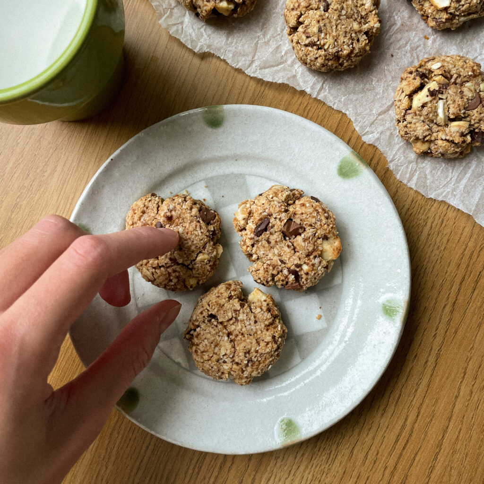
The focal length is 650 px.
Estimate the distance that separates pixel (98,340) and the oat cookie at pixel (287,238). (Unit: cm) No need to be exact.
12 cm
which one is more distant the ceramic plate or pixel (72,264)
the ceramic plate
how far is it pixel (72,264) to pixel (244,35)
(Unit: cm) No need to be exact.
17 cm
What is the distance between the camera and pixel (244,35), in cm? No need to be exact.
36 cm
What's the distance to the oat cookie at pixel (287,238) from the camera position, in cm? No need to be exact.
34 cm
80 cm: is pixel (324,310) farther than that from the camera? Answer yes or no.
no
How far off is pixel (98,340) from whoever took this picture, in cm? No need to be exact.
35 cm
